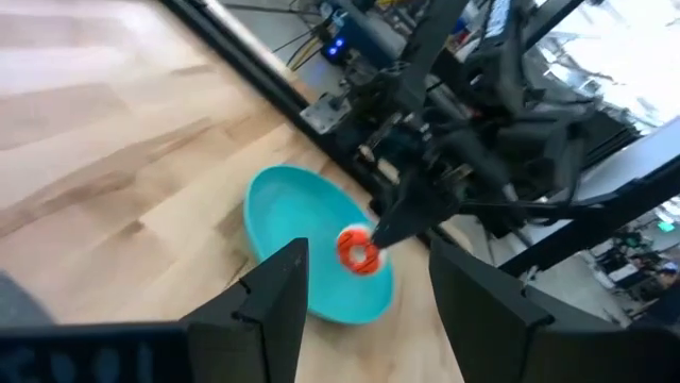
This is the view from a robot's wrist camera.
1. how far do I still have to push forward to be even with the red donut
Around 19.3 centimetres
